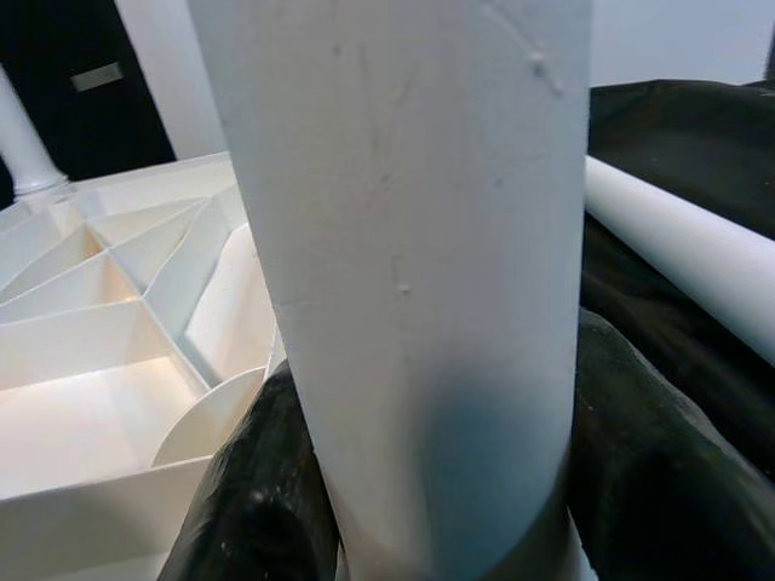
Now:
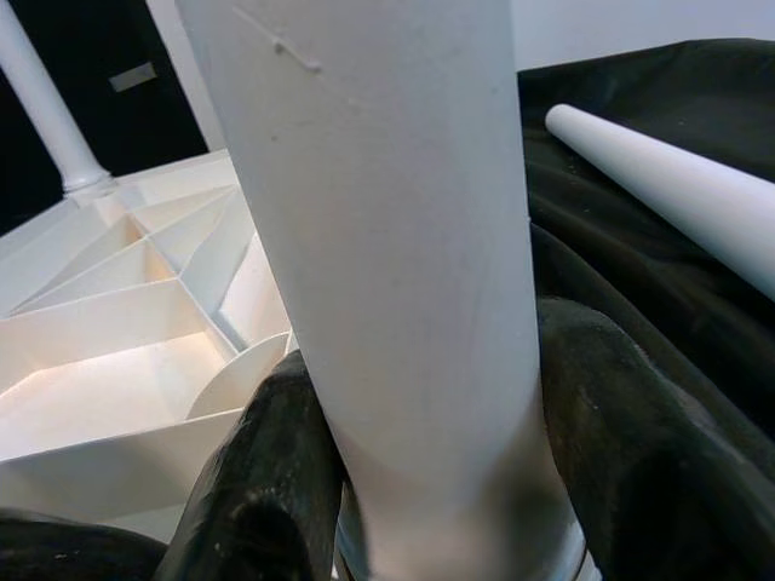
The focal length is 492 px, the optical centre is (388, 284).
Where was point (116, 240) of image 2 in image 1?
[73, 252]
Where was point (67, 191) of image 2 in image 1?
[18, 195]
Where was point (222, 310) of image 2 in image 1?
[188, 333]
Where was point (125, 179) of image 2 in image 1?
[83, 185]
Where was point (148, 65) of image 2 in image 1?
[114, 66]
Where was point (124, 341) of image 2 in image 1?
[78, 365]
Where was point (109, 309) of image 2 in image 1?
[64, 330]
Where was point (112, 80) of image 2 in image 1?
[73, 79]
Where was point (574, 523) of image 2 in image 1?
out of view
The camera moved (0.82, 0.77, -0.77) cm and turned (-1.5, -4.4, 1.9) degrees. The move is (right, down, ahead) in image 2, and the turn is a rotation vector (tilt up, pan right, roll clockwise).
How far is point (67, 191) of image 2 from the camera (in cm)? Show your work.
In image 1: (18, 195)
Lens distortion: small
With the camera's turn undone = (18, 195) rotated by (1.5, 4.4, -1.9) degrees = (70, 198)
Shift in y = 198 − 191 = 7 px, too small to triangulate
Depth by eye ≈ 47.7 cm
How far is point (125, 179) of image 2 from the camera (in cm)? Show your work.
In image 1: (83, 185)
Lens distortion: small
With the camera's turn undone = (83, 185) rotated by (1.5, 4.4, -1.9) degrees = (128, 185)
Shift in y = 185 − 179 = 6 px, too small to triangulate
Depth by eye ≈ 50.2 cm
